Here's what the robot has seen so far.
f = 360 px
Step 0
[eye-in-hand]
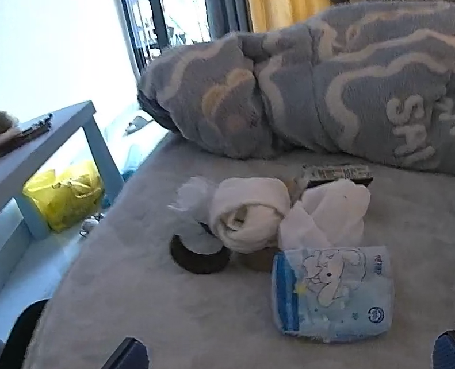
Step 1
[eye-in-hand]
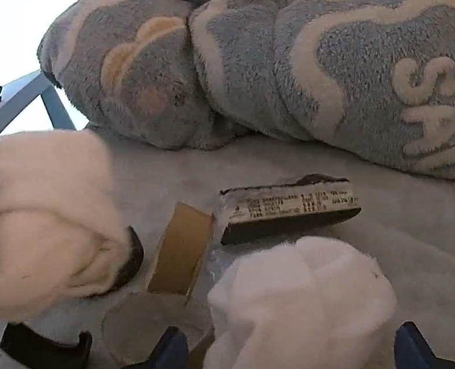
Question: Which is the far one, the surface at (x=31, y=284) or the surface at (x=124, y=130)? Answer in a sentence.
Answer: The surface at (x=124, y=130) is farther.

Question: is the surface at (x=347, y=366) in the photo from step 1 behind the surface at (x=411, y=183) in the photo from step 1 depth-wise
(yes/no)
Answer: No

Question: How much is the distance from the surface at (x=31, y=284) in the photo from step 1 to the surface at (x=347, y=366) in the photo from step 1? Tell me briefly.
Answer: approx 4.0 inches

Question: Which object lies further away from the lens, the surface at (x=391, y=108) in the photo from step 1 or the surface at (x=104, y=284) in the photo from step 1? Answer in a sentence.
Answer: I'd go with the surface at (x=391, y=108) in the photo from step 1.

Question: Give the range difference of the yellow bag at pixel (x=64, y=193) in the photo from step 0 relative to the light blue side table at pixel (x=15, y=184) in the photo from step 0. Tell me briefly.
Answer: by 24.5 inches

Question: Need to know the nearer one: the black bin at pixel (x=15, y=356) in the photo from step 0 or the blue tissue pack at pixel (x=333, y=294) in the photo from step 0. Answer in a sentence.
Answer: I'd say the blue tissue pack.

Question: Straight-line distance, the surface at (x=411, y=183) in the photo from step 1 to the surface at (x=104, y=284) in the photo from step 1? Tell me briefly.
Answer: About 8.1 inches.

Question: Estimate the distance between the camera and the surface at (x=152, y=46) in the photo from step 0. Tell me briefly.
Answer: Close to 95.6 inches.

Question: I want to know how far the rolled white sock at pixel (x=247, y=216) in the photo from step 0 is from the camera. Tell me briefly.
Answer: Close to 10.0 inches.

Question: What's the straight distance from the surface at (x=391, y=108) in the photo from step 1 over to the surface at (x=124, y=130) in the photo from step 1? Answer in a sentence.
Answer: The distance is about 8.4 inches.

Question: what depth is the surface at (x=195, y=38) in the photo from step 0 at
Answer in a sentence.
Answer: The camera is 94.2 inches from the surface at (x=195, y=38) in the photo from step 0.

